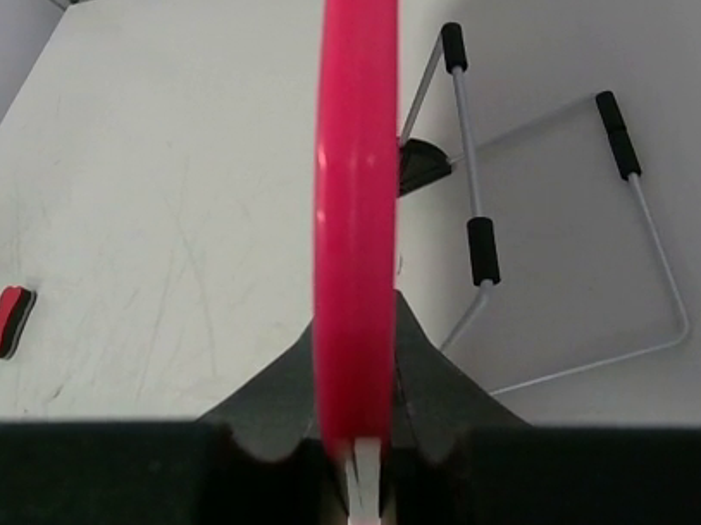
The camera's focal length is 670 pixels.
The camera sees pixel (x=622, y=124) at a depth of 34.9 cm.
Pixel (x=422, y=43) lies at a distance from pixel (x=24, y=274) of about 49.8 cm.
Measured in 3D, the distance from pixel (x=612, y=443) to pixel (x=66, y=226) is 74.7 cm.
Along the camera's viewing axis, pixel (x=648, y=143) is 34.3 cm out.
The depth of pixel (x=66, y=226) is 71.1 cm.
